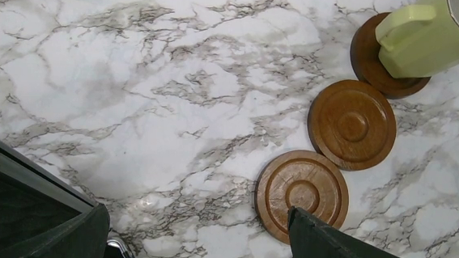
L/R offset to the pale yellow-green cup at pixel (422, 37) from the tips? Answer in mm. 214 mm to the right.
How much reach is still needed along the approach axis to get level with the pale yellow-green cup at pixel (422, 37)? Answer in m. 0.220 m.
